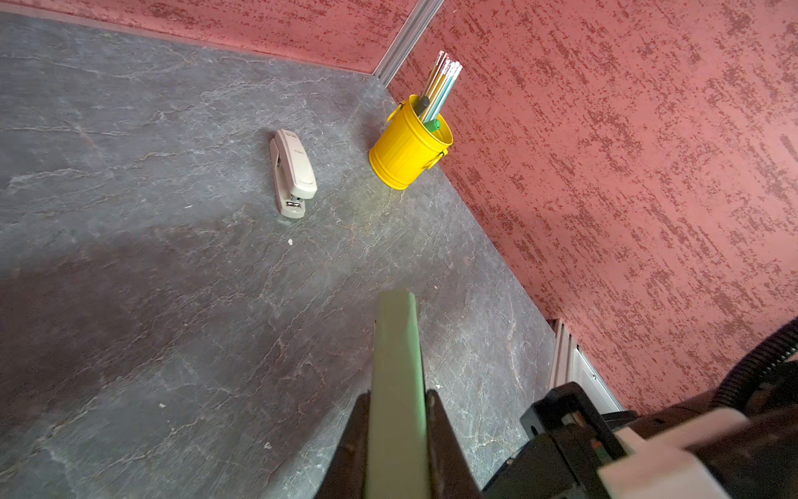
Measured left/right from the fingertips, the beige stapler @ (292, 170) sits 11.5 centimetres to the left.
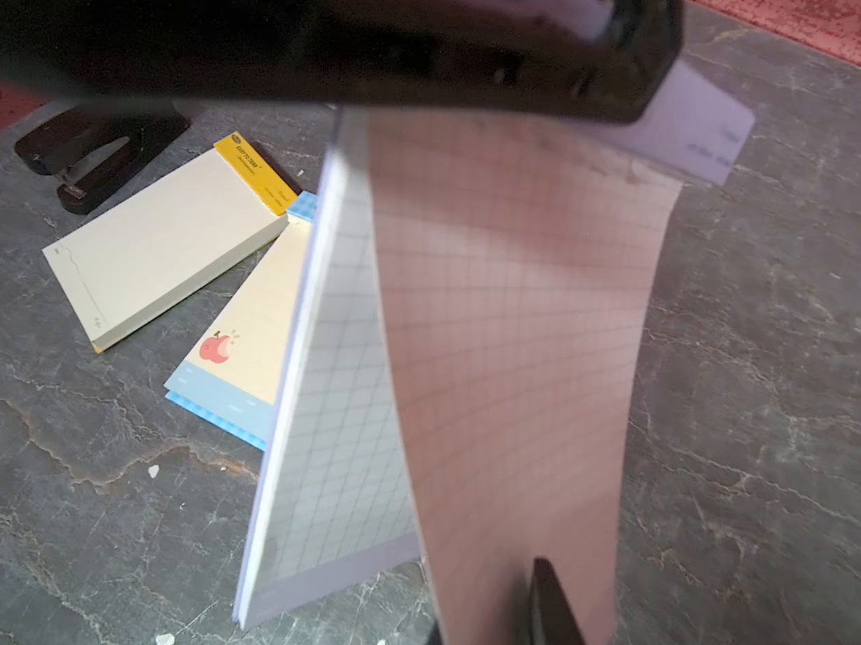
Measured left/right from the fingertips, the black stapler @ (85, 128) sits 28.5 centimetres to the left.
